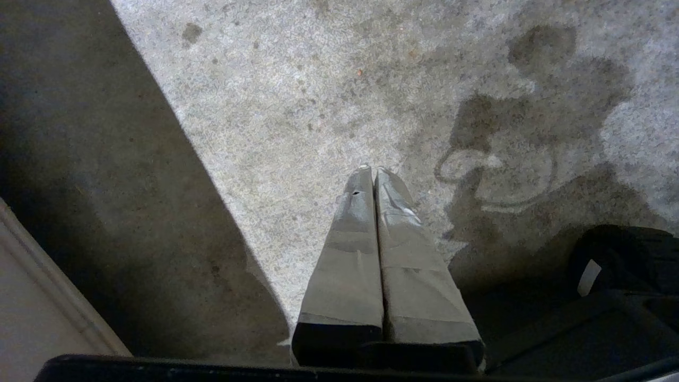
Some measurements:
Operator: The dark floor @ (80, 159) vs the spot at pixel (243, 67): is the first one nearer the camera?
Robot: no
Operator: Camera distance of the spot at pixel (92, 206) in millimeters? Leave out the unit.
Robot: 500
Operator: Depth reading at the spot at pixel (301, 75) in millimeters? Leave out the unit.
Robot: 407
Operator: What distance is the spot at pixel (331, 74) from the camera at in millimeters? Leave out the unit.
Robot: 405
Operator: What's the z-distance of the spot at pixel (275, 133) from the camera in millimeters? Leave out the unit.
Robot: 437
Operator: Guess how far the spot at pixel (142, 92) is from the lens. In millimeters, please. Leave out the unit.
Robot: 430
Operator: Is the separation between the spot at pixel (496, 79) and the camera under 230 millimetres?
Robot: no
